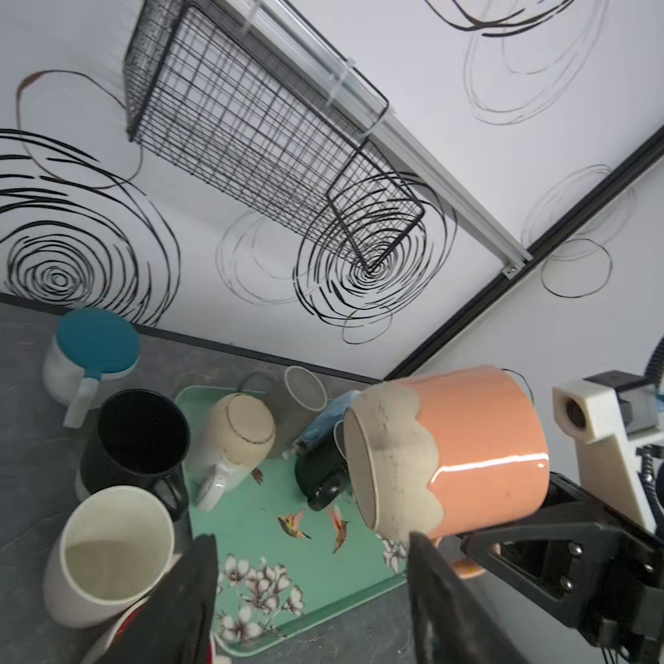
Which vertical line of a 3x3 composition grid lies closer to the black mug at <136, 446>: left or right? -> left
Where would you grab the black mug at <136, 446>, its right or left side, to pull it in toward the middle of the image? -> right
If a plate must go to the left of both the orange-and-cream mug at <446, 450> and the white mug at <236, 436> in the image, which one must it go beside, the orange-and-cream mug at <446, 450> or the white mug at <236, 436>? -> the white mug
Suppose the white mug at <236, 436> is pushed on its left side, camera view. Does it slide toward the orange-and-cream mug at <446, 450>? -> yes
